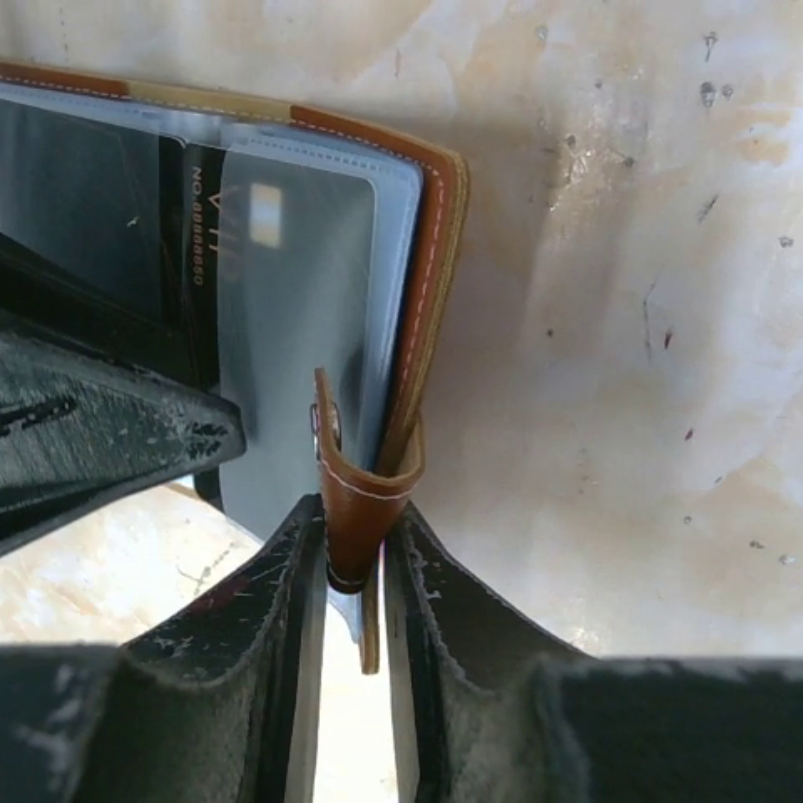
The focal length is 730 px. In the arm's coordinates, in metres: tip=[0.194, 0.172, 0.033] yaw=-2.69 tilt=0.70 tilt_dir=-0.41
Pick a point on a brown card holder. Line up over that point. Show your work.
Brown card holder: at (362, 494)
Where the gripper would land: (403, 466)
Offset right in the picture ≈ 0.014 m (as if seen from straight overhead; perspective puts the point's pixel left of the landing spot)
Offset up in the picture ≈ 0.017 m (as if seen from straight overhead; perspective puts the point's pixel below the landing spot)
Picture right, in the arm's axes = (cos(yaw), sin(yaw)) = (cos(-2.69), sin(-2.69)) = (-0.900, -0.436)
Picture up, in the arm's axes = (-sin(yaw), cos(yaw)) = (0.436, -0.900)
Move = offset right × picture right + offset up × picture up = 0.014 × (-0.900, -0.436) + 0.017 × (0.436, -0.900) = (-0.005, -0.021) m
Target = tip + move = (0.194, 0.172) + (-0.005, -0.021) = (0.189, 0.151) m
Length of the move = √((-0.005)² + (-0.021)²) = 0.022 m
Already lined up (within 0.02 m)? 0.022 ≥ 0.02, so no
